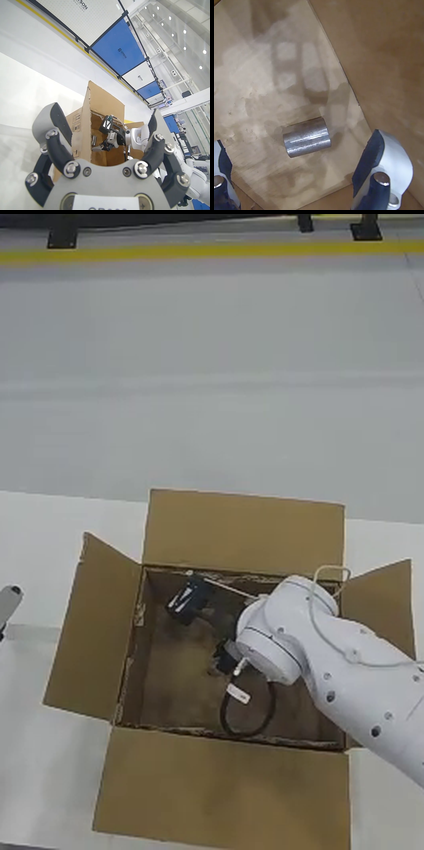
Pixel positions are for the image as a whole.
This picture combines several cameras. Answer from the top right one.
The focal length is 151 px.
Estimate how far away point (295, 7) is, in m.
0.154
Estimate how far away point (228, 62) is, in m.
0.174
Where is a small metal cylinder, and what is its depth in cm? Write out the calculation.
Position in the image: (307, 137)
Endpoints: (283, 143), (328, 131)
Size in the image = √((328 − 283)² + (143 − 131)²) = 47 px
Physical size ≈ 5.7 cm
Depth = focal length × physical size / size in the image = 151 × 5.7 / 47 = 18.3 cm
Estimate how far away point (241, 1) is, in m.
0.150
